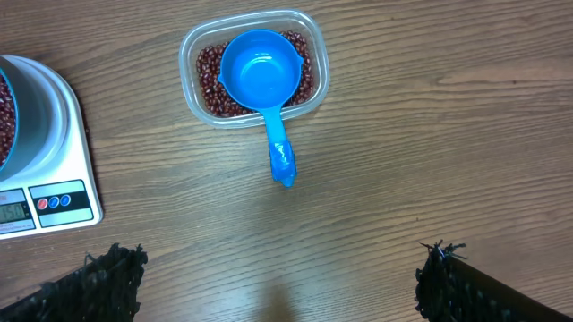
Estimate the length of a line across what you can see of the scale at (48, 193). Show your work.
Physical size ~ 20.3 cm
Edges: (51, 70), (51, 231)
Apparent size = 231 - 70 = 161 px
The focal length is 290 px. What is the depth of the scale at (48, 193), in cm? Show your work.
Depth = focal length * physical size / apparent size = 290 * 20.3 / 161 = 36.6 cm
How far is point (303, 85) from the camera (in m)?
0.334
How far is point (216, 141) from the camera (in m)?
0.387
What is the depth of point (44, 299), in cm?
6.1
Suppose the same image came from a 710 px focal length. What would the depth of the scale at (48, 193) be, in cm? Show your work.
Depth = focal length * physical size / apparent size = 710 * 20.3 / 161 = 89.5 cm
